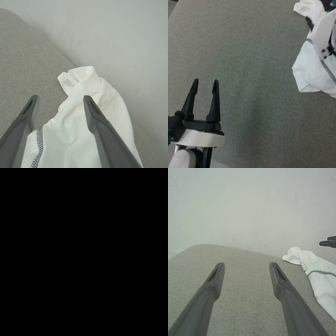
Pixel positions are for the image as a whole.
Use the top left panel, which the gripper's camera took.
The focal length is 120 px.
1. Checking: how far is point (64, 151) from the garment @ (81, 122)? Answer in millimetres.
47 mm
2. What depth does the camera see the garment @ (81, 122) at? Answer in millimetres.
182 mm
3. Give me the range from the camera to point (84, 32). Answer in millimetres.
338 mm
